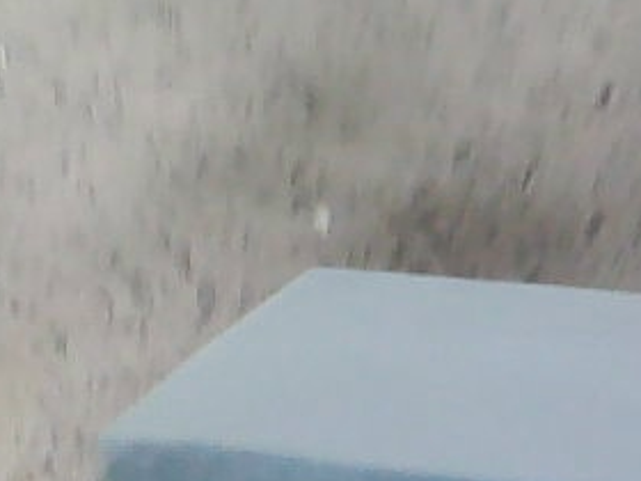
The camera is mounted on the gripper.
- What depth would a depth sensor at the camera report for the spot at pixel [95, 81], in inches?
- Looks like 9.9 inches.
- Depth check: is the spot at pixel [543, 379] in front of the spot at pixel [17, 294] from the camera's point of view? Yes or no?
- yes
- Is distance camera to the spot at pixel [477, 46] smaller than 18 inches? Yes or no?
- yes
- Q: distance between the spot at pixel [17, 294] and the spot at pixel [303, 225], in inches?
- roughly 2.6 inches
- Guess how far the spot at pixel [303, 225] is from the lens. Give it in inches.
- I'd estimate 9.4 inches.
